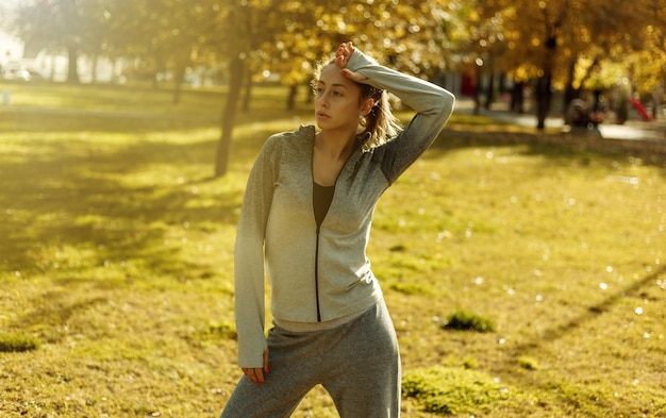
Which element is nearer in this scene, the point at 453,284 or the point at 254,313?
the point at 254,313

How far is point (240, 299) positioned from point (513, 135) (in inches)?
966

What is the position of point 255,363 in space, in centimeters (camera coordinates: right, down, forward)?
(-28, 56, 287)

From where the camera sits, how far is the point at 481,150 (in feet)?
73.3

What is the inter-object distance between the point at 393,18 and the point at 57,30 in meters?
5.63

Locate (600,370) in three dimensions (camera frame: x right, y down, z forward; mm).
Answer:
(2012, 1216, 5926)

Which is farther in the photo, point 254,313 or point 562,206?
point 562,206

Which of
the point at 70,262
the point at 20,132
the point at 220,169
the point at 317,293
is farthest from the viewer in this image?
the point at 20,132

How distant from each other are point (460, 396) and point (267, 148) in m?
2.99

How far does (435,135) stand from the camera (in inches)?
122

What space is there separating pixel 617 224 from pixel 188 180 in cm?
768

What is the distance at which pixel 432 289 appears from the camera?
27.0 ft

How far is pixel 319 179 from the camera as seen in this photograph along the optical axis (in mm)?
2936

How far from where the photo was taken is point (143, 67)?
14094 millimetres

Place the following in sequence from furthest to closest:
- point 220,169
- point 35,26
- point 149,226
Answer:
1. point 220,169
2. point 35,26
3. point 149,226

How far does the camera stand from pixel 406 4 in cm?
1366

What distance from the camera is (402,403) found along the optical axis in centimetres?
520

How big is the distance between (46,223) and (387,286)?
4.77m

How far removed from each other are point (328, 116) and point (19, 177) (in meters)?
12.6

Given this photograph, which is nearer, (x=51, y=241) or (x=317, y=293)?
(x=317, y=293)

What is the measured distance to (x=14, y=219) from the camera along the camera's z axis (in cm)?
1043

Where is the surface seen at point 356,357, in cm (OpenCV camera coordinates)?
(9, 55, 289)

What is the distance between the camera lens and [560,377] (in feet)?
18.9
